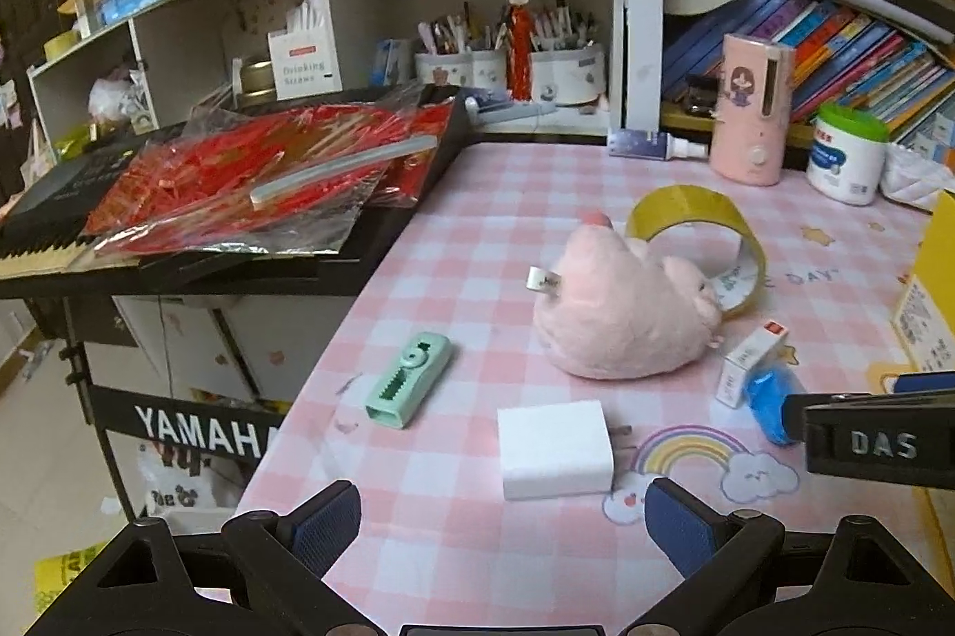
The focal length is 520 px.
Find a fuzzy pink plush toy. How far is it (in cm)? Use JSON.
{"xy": [627, 311], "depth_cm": 25.6}
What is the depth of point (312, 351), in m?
1.067
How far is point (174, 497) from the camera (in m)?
1.007
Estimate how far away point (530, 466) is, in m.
0.232
